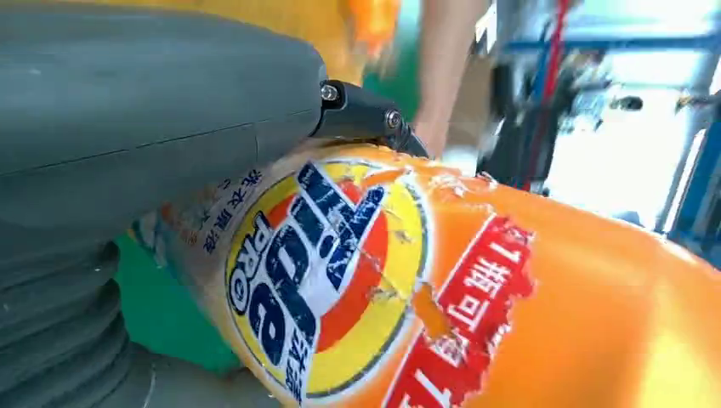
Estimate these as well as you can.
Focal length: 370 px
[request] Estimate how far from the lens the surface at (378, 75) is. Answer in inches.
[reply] 23.7 inches from the camera.
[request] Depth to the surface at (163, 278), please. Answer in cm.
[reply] Around 32.8 centimetres.
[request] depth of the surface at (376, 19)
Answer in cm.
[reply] About 44.6 centimetres.
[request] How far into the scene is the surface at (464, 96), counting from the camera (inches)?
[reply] Maybe 31.0 inches.
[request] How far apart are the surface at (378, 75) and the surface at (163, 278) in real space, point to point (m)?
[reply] Close to 0.443 metres.
